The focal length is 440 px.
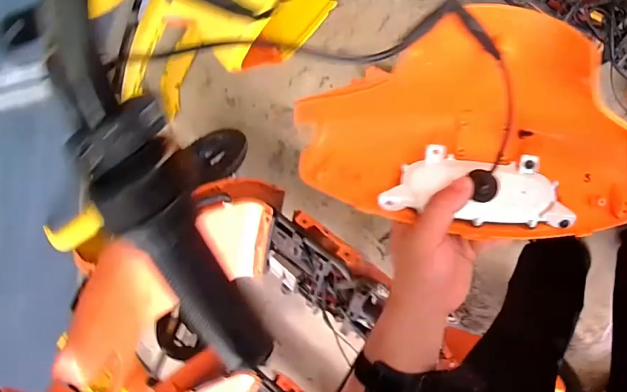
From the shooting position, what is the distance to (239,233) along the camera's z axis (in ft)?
3.632

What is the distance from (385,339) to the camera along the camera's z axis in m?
0.329

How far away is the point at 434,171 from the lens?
0.349 metres

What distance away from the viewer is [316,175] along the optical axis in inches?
14.95

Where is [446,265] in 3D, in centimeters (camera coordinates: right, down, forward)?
(10.0, 5.3, 31.9)

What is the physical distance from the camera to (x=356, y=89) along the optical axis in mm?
374

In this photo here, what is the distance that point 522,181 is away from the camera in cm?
33.0

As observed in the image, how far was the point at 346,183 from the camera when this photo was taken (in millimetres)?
377

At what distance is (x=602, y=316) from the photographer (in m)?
0.995

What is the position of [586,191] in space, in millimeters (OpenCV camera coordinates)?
(232, -4, 325)

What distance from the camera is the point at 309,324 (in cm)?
150.1
